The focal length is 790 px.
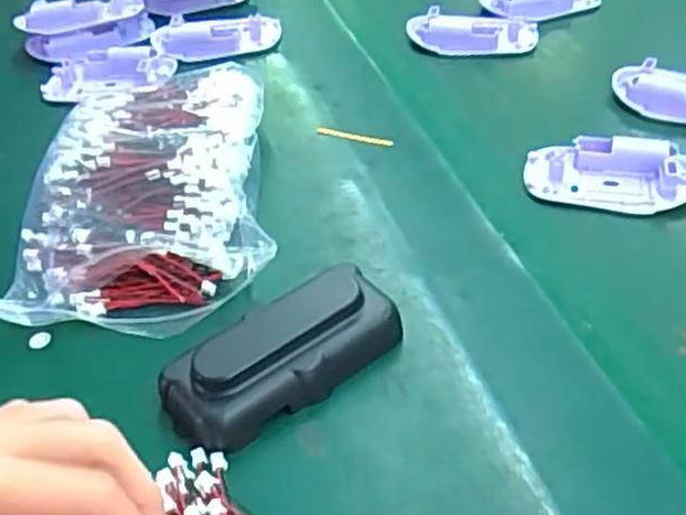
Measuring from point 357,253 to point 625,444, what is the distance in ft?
0.539

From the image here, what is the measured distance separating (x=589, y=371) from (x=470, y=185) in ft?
0.480

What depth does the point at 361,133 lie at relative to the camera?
49.8 cm

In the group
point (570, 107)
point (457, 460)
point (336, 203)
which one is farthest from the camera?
point (570, 107)

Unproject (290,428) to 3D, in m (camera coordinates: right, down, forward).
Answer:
(-0.022, 0.073, 0.338)

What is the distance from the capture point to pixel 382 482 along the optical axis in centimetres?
31.3

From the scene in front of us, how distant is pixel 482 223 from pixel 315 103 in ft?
0.545

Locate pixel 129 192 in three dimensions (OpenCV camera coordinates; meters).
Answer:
(-0.112, -0.034, 0.419)

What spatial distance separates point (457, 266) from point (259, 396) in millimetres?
125

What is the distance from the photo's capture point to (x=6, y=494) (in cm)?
22.1

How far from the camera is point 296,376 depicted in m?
0.338

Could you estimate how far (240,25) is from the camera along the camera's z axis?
0.612 meters

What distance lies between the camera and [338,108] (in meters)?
0.524

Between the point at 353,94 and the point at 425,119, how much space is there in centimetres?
6.3

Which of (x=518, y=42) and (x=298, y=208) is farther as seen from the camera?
(x=518, y=42)

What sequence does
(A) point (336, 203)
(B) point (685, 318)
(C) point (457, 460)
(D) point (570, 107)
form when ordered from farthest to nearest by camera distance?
(D) point (570, 107) → (A) point (336, 203) → (B) point (685, 318) → (C) point (457, 460)

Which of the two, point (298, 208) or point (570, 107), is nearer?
point (298, 208)

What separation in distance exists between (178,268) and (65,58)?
280mm

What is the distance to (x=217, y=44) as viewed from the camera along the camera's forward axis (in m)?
0.585

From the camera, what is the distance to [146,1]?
2.127 ft

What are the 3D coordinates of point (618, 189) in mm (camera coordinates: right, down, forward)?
(155, -39, 441)

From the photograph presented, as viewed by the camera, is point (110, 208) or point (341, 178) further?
point (341, 178)

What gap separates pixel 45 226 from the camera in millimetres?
415
